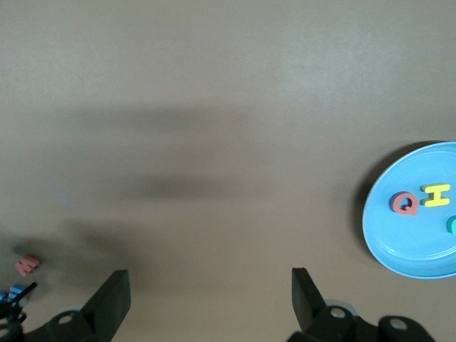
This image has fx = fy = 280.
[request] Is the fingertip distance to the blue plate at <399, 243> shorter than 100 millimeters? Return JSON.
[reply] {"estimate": false}
